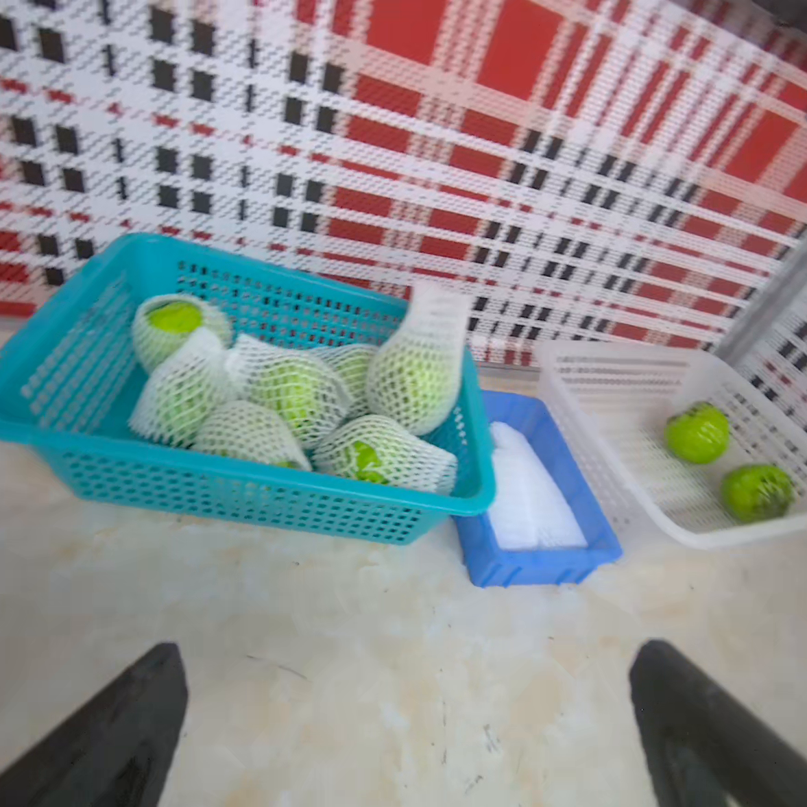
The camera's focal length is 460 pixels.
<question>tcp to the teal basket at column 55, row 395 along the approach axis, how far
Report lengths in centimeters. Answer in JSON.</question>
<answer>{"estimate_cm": 24.4}</answer>
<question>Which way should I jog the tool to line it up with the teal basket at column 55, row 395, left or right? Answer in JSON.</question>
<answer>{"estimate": "left"}</answer>
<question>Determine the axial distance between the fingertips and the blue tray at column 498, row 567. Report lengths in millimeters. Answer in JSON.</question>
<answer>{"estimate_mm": 224}</answer>
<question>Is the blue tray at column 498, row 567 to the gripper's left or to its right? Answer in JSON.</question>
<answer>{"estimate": "right"}</answer>
